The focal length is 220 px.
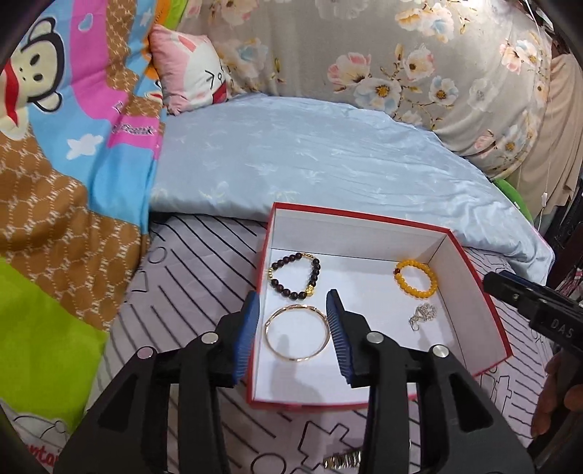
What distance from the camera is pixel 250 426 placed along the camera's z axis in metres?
0.12

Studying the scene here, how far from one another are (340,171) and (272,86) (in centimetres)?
71.7

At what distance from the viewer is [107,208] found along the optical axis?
21.6cm

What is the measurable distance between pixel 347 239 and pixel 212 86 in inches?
29.27

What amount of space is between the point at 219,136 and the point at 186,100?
0.32m

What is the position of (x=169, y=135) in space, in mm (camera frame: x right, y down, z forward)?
(-272, -228, 412)

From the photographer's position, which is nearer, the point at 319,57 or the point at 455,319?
the point at 455,319

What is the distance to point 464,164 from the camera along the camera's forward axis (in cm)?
76.3

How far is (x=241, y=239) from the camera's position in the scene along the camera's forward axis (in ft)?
0.87

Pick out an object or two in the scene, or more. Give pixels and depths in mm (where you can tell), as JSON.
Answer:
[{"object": "lilac sheet", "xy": [189, 263], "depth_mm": 225}, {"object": "thin gold bangle", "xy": [296, 333]}, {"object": "dark bead bracelet", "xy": [296, 275]}, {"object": "crumpled silver chain", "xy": [422, 315]}, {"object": "yellow bead bracelet", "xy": [415, 278]}, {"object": "pink pillow", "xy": [189, 69], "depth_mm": 511}]

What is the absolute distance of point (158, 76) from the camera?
1.551 feet

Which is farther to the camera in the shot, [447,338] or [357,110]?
[357,110]

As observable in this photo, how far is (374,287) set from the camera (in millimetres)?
239

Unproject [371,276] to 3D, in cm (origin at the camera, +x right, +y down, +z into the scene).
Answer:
(9.4, 4.6, 25.0)

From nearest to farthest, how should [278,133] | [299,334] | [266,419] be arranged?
[266,419] < [299,334] < [278,133]

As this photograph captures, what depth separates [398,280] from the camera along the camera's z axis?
0.806ft

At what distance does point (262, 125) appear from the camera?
0.52 meters

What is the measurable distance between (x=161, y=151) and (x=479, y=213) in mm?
687
